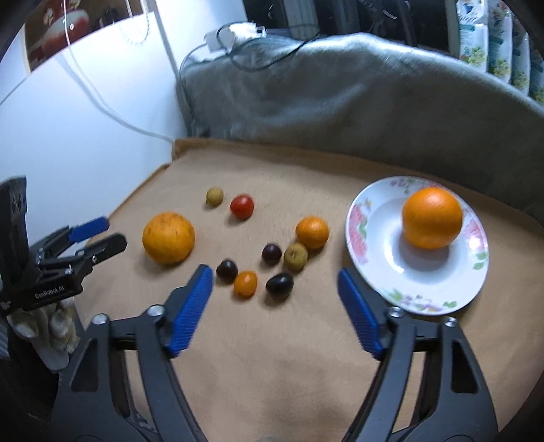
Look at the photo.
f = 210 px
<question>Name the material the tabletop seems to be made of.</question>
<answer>Wood or wood laminate</answer>
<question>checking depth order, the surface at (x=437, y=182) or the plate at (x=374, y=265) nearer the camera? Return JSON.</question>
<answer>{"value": "plate at (x=374, y=265)"}</answer>
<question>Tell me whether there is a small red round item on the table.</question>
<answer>Yes, there is.</answer>
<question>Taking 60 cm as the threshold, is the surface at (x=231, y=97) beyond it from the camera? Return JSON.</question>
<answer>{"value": false}</answer>
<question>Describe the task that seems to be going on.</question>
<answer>Robot grippers seem to be moving round, fruit-like items from the table onto a plate.</answer>
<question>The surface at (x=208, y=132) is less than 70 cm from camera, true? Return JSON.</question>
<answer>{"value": true}</answer>
